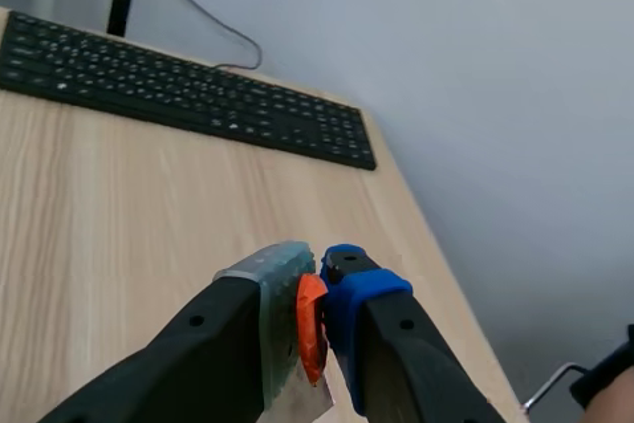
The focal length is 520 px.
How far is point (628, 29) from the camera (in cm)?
62.0
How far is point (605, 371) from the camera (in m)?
0.71
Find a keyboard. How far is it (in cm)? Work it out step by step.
Position in the image: (48, 61)
Endpoints: (1, 47), (372, 150)
Size in pixels = √((372 - 1)² + (150 - 47)²) = 385 px
Actual size ≈ 41.1 cm
Depth = focal length · actual size / size in pixels = 520 · 41.1 / 385 = 55.5 cm
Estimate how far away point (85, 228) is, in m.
0.42
